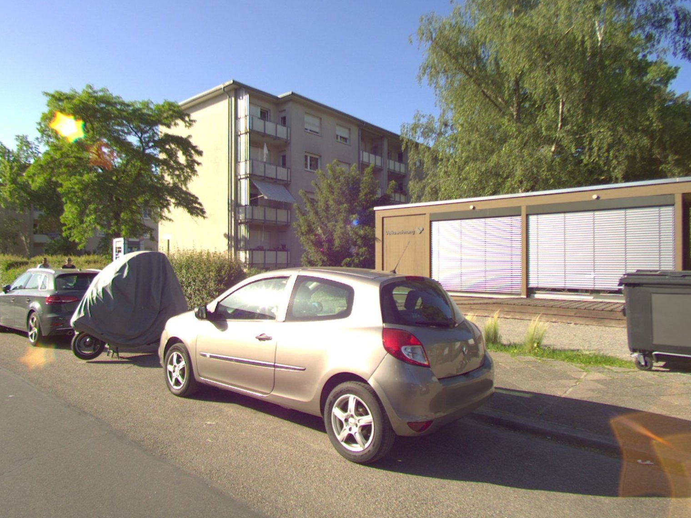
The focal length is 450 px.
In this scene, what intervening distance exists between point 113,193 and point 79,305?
1620 cm

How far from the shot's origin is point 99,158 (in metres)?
22.8

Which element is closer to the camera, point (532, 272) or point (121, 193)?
point (532, 272)

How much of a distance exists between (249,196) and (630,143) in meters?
19.0

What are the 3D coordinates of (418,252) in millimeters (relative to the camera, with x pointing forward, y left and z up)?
(14225, -2222, 202)

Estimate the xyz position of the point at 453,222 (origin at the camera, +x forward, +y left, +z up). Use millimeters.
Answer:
(13585, -3102, 1039)

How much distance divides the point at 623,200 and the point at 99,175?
2219cm

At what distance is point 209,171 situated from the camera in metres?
28.9

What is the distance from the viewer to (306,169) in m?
31.1

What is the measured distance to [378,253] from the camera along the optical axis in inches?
641

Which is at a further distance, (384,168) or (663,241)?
(384,168)

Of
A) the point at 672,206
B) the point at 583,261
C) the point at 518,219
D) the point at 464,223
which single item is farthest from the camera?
the point at 464,223

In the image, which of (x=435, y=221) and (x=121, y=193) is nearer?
(x=435, y=221)

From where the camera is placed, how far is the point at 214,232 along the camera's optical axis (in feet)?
93.6

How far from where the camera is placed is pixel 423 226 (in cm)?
1413

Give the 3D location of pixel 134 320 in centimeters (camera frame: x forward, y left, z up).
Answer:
(706, 341, -97)

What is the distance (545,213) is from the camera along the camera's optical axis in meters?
12.1

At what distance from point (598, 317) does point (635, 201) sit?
3.21 m

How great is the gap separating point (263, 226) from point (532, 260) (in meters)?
19.3

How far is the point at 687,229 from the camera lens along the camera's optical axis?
10.5m

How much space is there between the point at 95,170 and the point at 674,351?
23222mm

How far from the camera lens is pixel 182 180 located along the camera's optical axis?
27021 millimetres

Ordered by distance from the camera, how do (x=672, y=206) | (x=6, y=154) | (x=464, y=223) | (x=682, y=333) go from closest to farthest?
(x=682, y=333)
(x=672, y=206)
(x=464, y=223)
(x=6, y=154)
